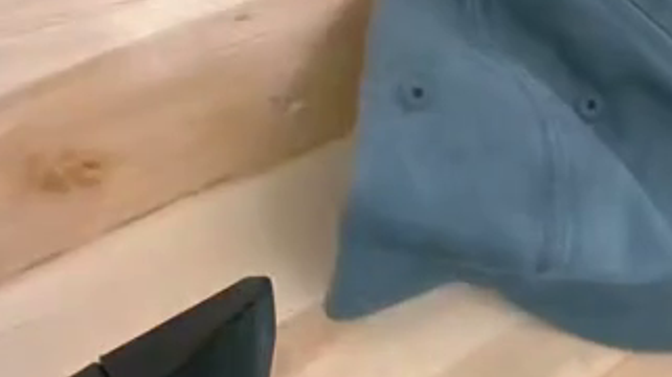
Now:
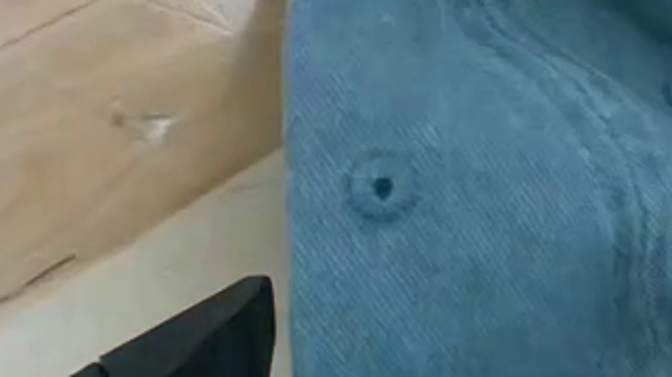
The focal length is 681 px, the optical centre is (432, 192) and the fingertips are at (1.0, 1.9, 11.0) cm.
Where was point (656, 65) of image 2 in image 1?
[572, 88]
